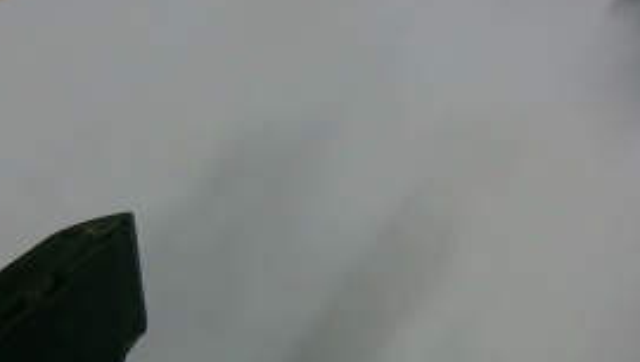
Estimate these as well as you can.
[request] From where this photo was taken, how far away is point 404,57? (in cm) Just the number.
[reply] 30
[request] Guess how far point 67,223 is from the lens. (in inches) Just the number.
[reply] 10
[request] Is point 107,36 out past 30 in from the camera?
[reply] No.
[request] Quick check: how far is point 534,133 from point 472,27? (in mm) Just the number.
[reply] 78
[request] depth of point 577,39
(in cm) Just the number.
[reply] 31
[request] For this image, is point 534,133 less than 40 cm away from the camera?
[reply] Yes.
